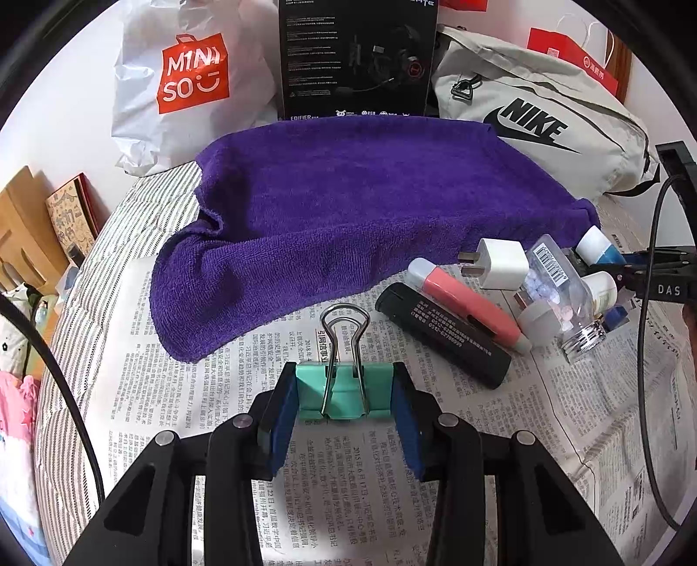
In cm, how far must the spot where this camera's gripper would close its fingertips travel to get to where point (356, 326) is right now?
2.5

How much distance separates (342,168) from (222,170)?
11.1cm

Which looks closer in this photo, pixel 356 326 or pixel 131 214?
pixel 356 326

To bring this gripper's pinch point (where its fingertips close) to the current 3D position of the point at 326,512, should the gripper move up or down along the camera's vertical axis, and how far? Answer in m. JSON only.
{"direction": "down", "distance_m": 0.053}

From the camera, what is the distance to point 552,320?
4.74 inches

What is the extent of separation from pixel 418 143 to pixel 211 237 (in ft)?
0.884

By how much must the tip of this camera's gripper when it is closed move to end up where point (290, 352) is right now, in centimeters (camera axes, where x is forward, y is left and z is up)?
(0.2, 2.7, 0.9)

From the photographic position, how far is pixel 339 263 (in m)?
0.137

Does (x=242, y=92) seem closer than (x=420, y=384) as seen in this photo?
No

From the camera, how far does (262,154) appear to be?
9.41 inches

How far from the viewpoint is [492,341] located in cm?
12.5

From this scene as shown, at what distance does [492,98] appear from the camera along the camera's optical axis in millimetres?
251

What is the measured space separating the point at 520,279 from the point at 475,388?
0.251 feet

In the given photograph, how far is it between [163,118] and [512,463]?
394mm

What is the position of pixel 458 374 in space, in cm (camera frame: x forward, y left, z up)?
(12.6, -5.9, -3.7)

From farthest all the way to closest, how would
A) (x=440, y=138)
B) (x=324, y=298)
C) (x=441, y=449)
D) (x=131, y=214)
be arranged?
(x=440, y=138)
(x=131, y=214)
(x=324, y=298)
(x=441, y=449)

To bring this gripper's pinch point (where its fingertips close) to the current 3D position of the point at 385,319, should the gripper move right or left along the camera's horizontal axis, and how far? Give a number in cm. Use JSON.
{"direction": "right", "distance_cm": 2.3}

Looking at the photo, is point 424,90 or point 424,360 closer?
point 424,360

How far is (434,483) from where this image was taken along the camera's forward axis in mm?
92

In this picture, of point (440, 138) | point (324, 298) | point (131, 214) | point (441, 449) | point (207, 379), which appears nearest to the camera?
point (441, 449)

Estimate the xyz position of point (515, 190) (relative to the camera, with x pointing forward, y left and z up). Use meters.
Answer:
(0.231, -0.189, 0.123)

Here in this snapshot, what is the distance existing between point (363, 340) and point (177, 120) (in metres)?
0.315

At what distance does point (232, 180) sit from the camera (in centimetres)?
19.6

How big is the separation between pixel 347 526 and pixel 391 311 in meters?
0.107

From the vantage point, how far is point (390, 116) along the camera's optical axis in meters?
0.259

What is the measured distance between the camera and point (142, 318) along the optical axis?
13.9 cm

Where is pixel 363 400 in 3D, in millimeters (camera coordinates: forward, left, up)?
(107, -8, -42)
